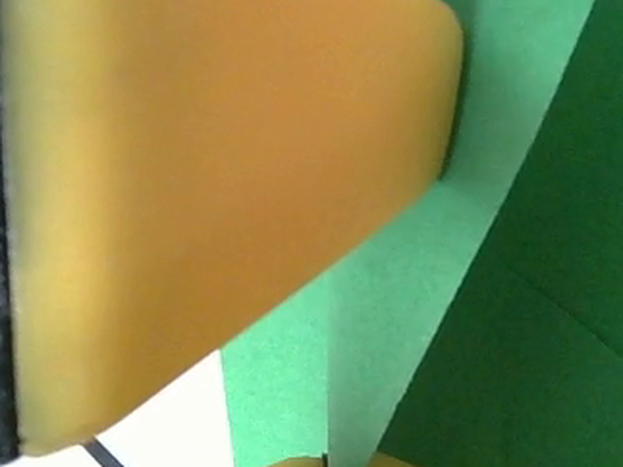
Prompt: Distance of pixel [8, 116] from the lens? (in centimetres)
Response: 3.6cm

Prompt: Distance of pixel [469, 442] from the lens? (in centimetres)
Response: 9.3cm

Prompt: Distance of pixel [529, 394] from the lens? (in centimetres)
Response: 8.8cm

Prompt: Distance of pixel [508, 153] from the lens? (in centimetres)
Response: 6.2cm

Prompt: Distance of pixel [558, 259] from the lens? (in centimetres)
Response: 8.6cm

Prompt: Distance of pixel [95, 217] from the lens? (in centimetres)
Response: 3.9cm

